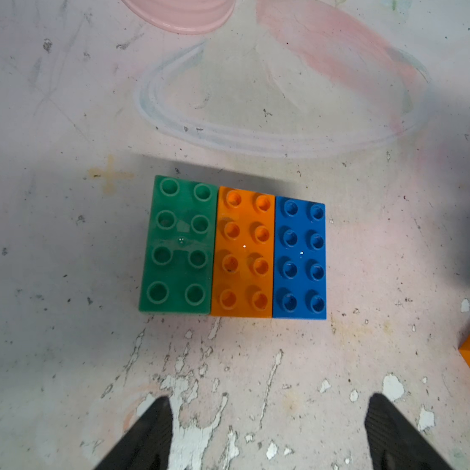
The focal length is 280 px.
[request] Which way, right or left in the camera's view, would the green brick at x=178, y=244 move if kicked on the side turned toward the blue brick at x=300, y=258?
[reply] left
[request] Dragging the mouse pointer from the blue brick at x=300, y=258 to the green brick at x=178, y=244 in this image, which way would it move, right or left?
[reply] left
